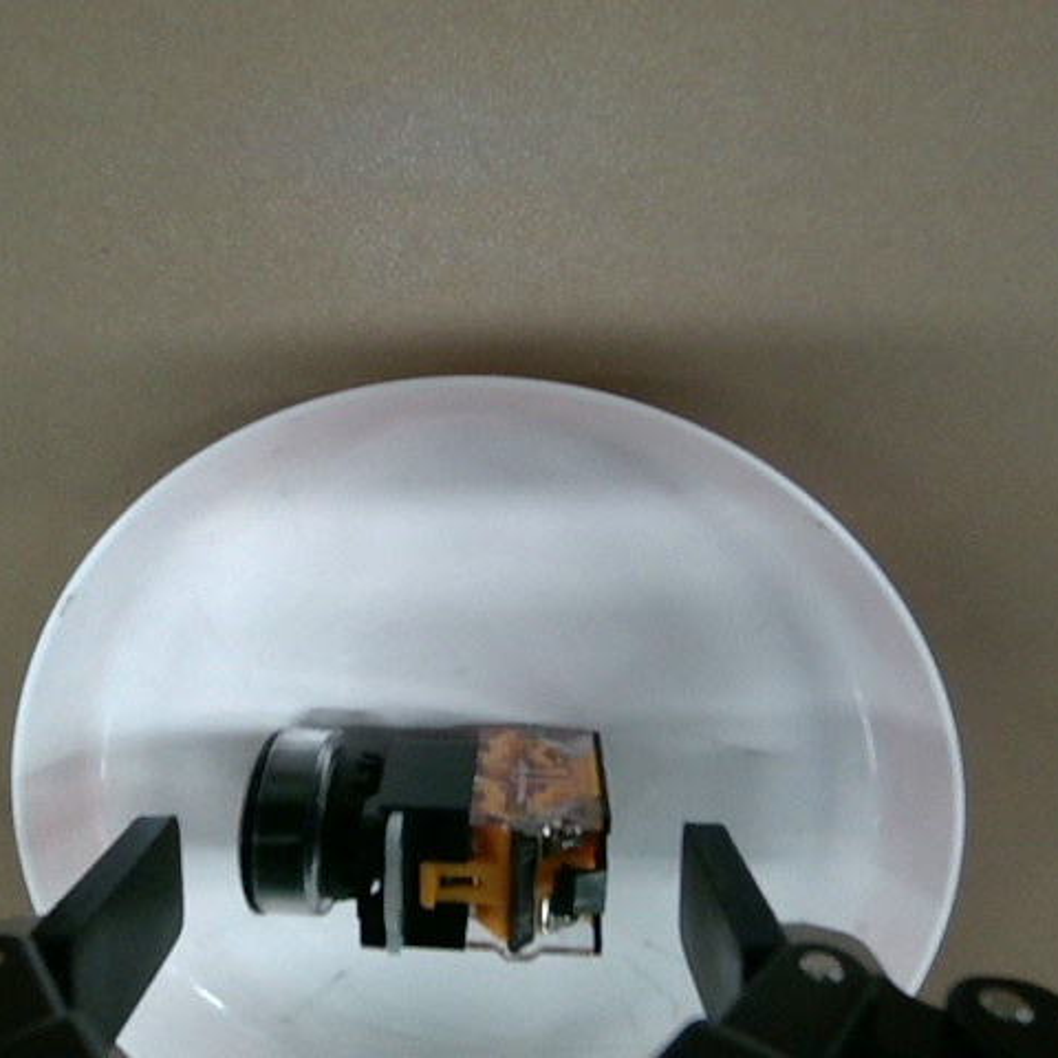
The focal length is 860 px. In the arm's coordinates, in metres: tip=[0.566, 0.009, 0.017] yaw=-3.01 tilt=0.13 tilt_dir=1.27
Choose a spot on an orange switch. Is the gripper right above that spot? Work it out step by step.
Orange switch: pixel (437, 849)
Going straight down, the gripper lands at: (438, 843)
Error right in the picture ≈ 0.001 m
Error up in the picture ≈ 0.008 m
Picture right, in the arm's axes = (cos(yaw), sin(yaw)) = (cos(-3.01), sin(-3.01)) = (-0.991, -0.131)
Picture up, in the arm's axes = (-sin(yaw), cos(yaw)) = (0.131, -0.991)
Move = error right * picture right + error up * picture up = 0.001 * (-0.991, -0.131) + 0.008 * (0.131, -0.991) = (0.000, -0.008) m
New position = tip + move = (0.566, 0.009) + (0.000, -0.008) = (0.566, 0.001) m
Length of the move = sqrt(0.000^2 + (-0.008)^2) = 0.008 m
Lined up (within 0.02 m)? 0.008 < 0.02, so yes
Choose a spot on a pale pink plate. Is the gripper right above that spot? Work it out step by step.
Pale pink plate: pixel (490, 530)
Going straight down, the gripper lands at: (438, 843)
Error right in the picture ≈ 0.010 m
Error up in the picture ≈ 0.058 m
Picture right, in the arm's axes = (cos(yaw), sin(yaw)) = (cos(-3.01), sin(-3.01)) = (-0.991, -0.131)
Picture up, in the arm's axes = (-sin(yaw), cos(yaw)) = (0.131, -0.991)
Move = error right * picture right + error up * picture up = 0.010 * (-0.991, -0.131) + 0.058 * (0.131, -0.991) = (-0.002, -0.059) m
New position = tip + move = (0.566, 0.009) + (-0.002, -0.059) = (0.564, -0.050) m
Length of the move = sqrt((-0.002)^2 + (-0.059)^2) = 0.059 m
Lined up (within 0.02 m)? 0.059 >= 0.02, so no
